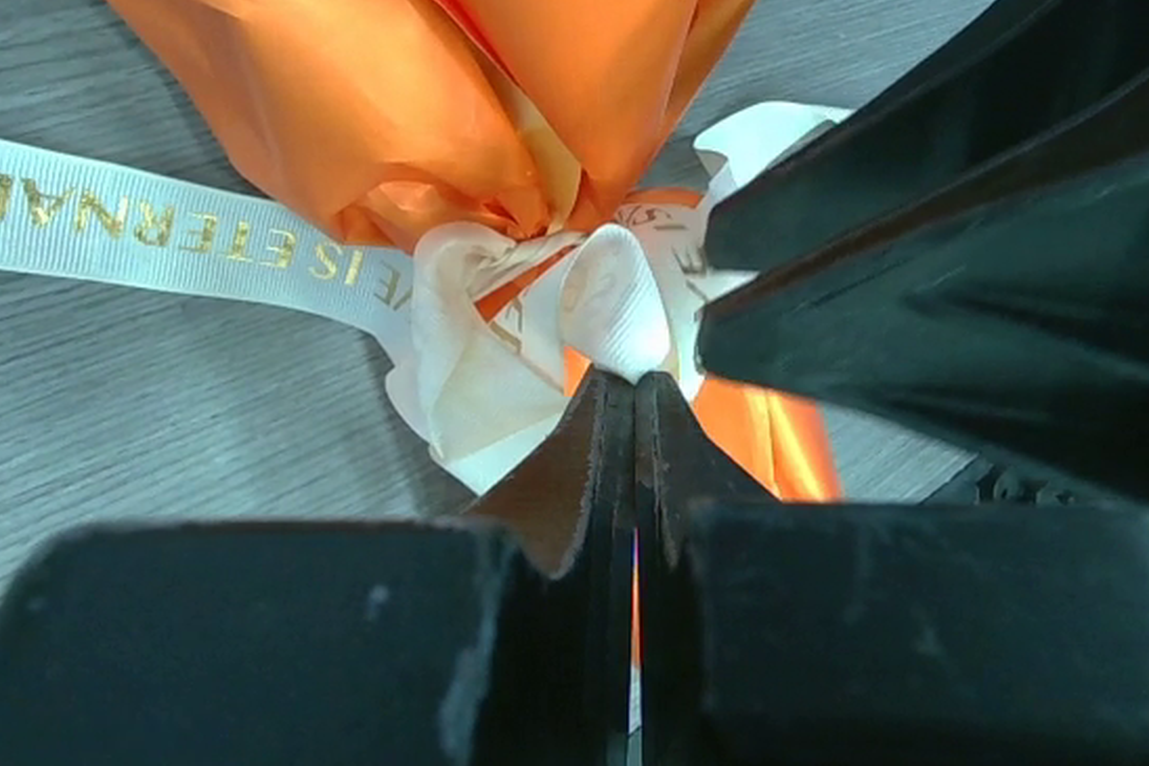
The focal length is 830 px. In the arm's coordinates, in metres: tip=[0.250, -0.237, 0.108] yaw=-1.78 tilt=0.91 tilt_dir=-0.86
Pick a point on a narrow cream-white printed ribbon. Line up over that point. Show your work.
Narrow cream-white printed ribbon: pixel (472, 383)
Spot straight below the gripper: (422, 299)
Offset right in the picture ~ -0.020 m (as if seen from straight overhead; perspective puts the point's pixel right of the landing spot)
Offset up in the picture ~ -0.001 m
Picture right, in the arm's axes = (cos(yaw), sin(yaw)) = (cos(-1.78), sin(-1.78)) = (-0.208, -0.978)
Picture up, in the arm's axes = (-sin(yaw), cos(yaw)) = (0.978, -0.208)
Move = offset right * picture right + offset up * picture up = -0.020 * (-0.208, -0.978) + (-0.001) * (0.978, -0.208) = (0.003, 0.020) m
Goal = tip + move = (0.250, -0.237) + (0.003, 0.020) = (0.253, -0.217) m
Length of the move = sqrt(0.003**2 + 0.020**2) = 0.02022 m
Lined up already (within 0.02 m)? 0.02022 >= 0.02, so no
